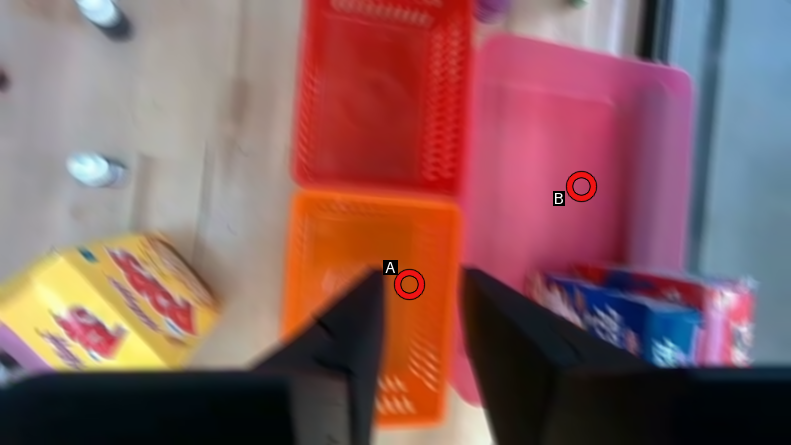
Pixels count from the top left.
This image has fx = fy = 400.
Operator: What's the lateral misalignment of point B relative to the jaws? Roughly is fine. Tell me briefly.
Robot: 0.16 meters to the right, approximately.
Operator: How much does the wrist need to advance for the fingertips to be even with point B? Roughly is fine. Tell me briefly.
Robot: Estimated 0.26 meters.
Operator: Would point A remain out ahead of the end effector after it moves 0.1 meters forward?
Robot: yes
